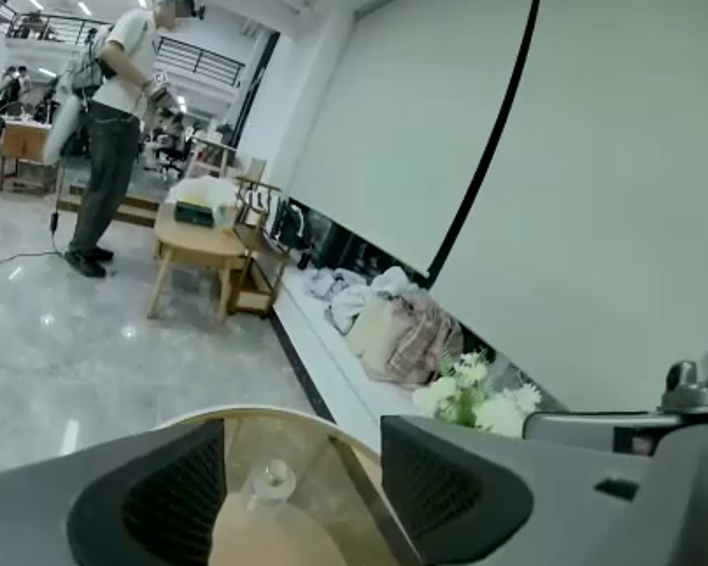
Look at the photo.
the spot at pixel (237, 53) distance from viewpoint (inches): 229.3
the spot at pixel (346, 349) distance from viewpoint (inches): 40.8
the spot at pixel (76, 370) distance from viewpoint (inches): 26.0
the spot at pixel (219, 242) distance from viewpoint (inches): 52.3
the spot at pixel (346, 363) distance from viewpoint (inches): 40.2
the spot at pixel (365, 72) distance from viewpoint (inches): 65.1
